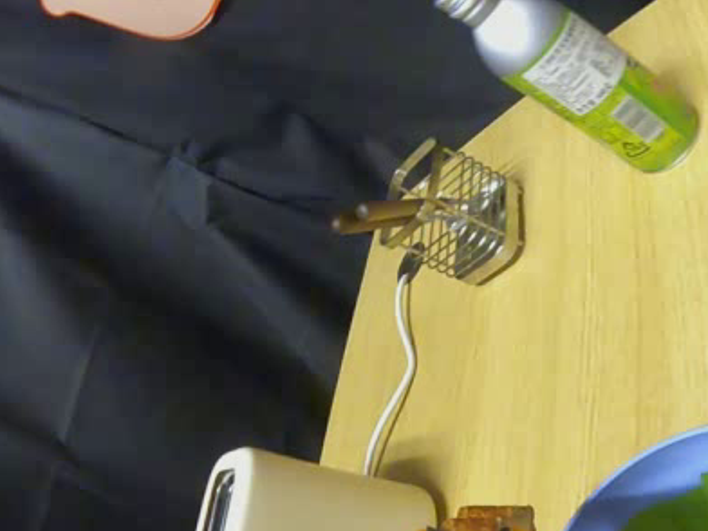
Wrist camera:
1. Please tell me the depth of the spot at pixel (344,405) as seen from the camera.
It's roughly 69.6 cm from the lens.
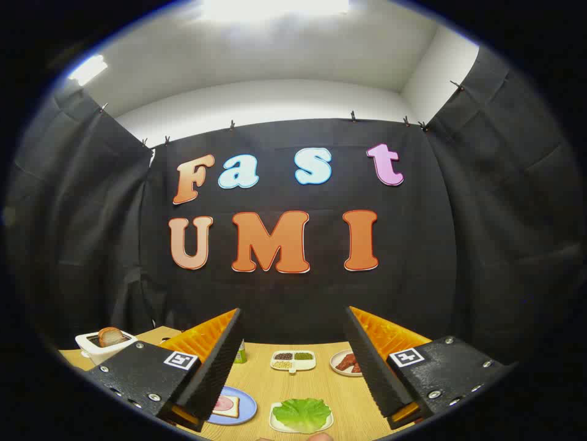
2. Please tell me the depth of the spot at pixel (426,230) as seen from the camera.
It's roughly 85.2 cm from the lens.
